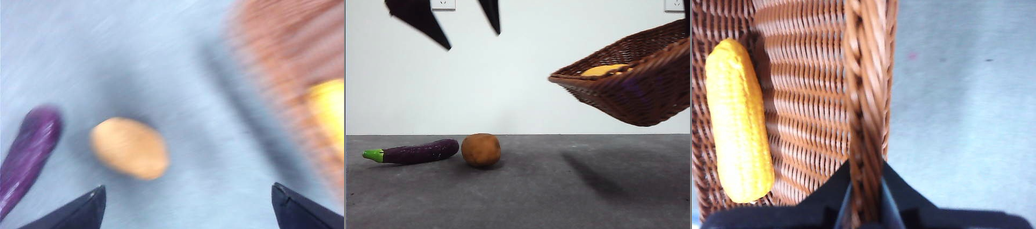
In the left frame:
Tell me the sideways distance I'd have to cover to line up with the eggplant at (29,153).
left by 17.5 centimeters
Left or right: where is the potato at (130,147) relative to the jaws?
left
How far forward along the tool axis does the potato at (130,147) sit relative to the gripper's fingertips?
14.6 centimeters
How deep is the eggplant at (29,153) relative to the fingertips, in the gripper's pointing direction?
15.0 centimeters
